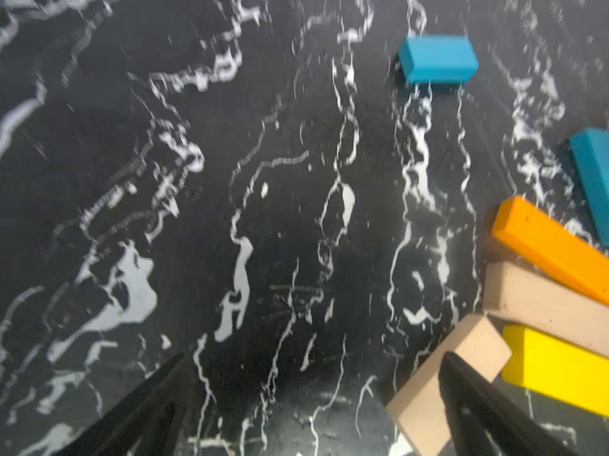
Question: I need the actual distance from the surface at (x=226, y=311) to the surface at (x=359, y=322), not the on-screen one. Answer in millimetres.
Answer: 75 mm

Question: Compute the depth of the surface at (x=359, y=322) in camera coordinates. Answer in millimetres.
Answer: 148 mm

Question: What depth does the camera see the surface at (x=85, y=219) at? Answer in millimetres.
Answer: 143 mm

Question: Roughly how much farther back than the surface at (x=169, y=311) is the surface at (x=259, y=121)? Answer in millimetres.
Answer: 36 mm

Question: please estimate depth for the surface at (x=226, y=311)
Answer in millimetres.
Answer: 141 mm

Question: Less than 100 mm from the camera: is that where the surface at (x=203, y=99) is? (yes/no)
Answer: no

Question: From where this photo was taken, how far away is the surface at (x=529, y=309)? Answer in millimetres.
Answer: 148 mm

